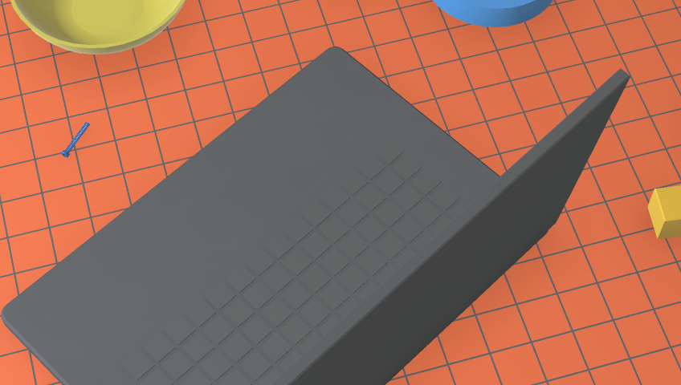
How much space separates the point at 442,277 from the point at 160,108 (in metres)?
0.334

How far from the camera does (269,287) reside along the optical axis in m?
0.997

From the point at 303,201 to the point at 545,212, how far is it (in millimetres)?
181

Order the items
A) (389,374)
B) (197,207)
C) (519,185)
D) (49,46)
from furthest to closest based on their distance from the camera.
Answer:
(49,46), (197,207), (389,374), (519,185)

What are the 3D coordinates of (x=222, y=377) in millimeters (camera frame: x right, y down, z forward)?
(-80, 127, 961)

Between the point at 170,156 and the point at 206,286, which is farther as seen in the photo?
the point at 170,156

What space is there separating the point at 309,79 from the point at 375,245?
15.4 cm

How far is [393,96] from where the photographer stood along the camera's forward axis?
1082 mm

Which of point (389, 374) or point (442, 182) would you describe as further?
point (442, 182)

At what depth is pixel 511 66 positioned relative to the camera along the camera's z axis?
111.2 cm

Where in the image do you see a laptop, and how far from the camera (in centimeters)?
[302, 244], 101.4 centimeters

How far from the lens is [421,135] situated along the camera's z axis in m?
1.063

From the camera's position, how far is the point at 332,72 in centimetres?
109.3

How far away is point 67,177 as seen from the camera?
105.7 centimetres

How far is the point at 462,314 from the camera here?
1000 mm

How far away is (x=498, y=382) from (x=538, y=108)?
23.4 cm

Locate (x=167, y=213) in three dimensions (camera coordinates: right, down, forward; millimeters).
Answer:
(-126, 16, 1027)

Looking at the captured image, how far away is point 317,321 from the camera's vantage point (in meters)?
0.982
